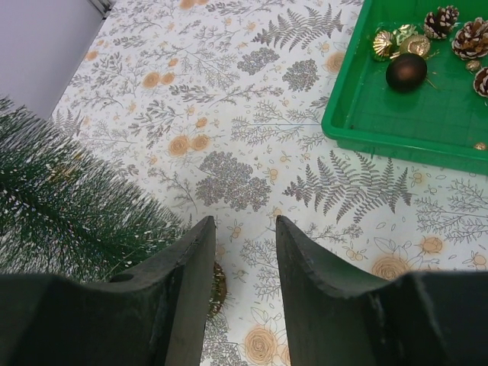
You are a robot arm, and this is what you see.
Input: Direction check: does moving the tray at (432, 126) to the tree mean going left or right in the image?
Output: left
Input: Should the robot move its gripper left or right to line up with the dark ball?
Output: right
Input: What depth direction, closer to the camera or farther from it, takes the tray at (432, 126) to the tree?
Output: closer
Input: Does moving the dark ball to where the tree is mean moving it farther from the camera or closer to the camera?
Output: closer
Input: To head to the dark ball, should the tree move down or up in the image?
Output: up
Input: On screen, is the dark ball positioned down or up compared with the tray at (432, 126)?
Output: up
